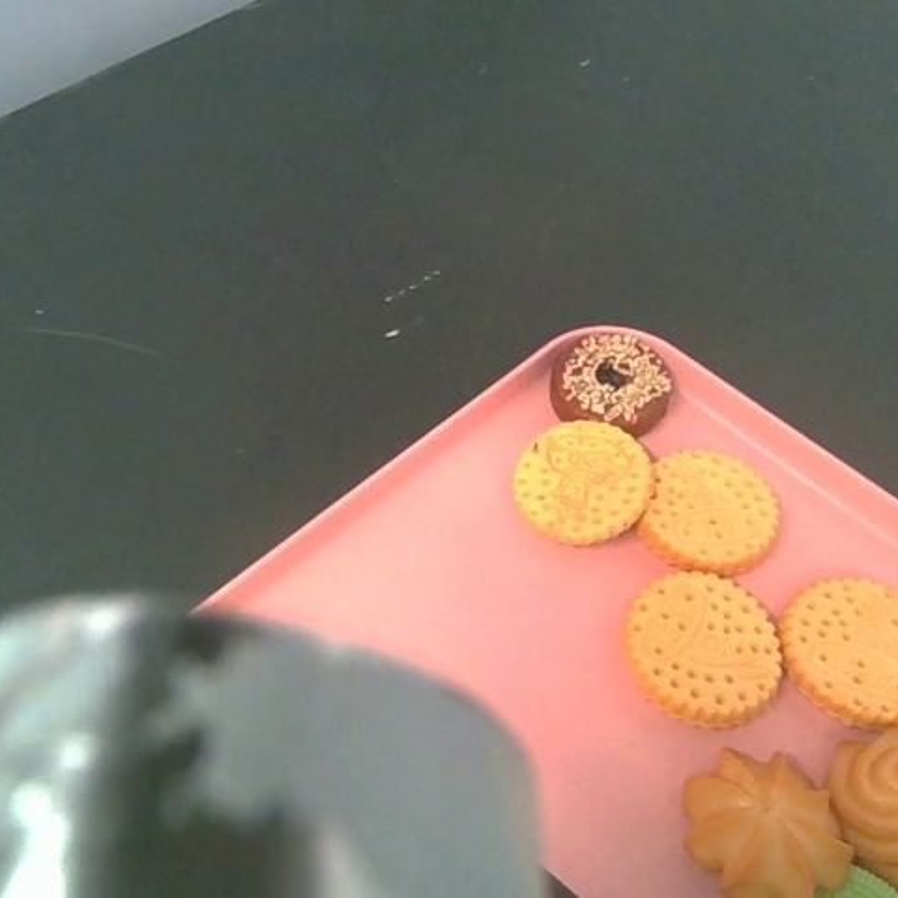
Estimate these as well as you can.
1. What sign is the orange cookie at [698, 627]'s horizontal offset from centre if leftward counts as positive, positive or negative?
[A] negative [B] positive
[A]
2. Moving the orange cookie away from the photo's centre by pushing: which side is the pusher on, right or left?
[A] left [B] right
[A]
